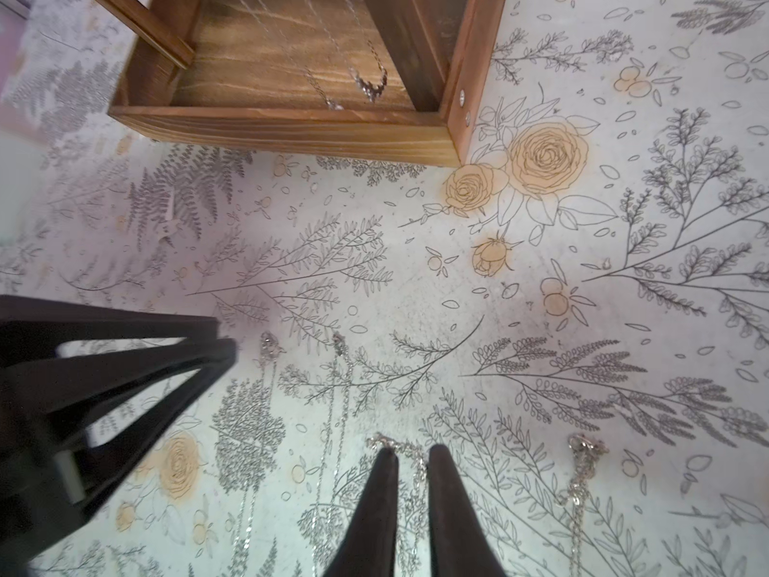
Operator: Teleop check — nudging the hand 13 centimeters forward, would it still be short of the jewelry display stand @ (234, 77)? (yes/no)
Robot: yes
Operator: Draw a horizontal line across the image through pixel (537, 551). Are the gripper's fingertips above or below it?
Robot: above
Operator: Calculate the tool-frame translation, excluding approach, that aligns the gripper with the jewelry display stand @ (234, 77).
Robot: 13.8 centimeters to the left / 11.1 centimeters up
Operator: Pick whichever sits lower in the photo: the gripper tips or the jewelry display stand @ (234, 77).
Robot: the gripper tips
